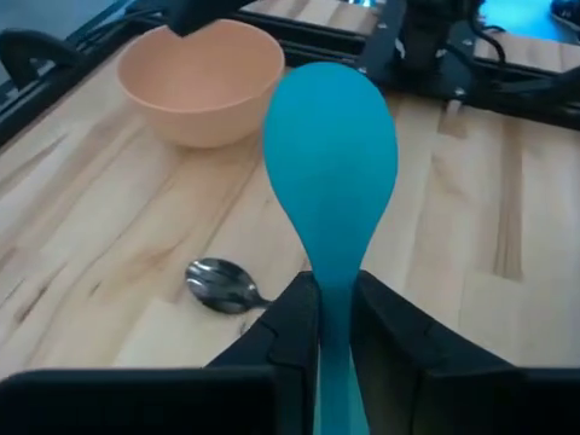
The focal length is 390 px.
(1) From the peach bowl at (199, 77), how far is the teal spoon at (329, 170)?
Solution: 35.9 cm.
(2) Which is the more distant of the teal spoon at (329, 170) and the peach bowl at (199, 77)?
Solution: The peach bowl.
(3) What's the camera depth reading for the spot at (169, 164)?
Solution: 37.8 cm.
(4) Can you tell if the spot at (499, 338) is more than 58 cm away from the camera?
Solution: No.
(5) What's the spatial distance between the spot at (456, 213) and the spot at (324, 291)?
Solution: 28.2 cm.
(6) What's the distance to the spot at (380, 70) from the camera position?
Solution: 43.3 cm.
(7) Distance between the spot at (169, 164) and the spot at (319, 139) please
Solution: 30.2 cm.
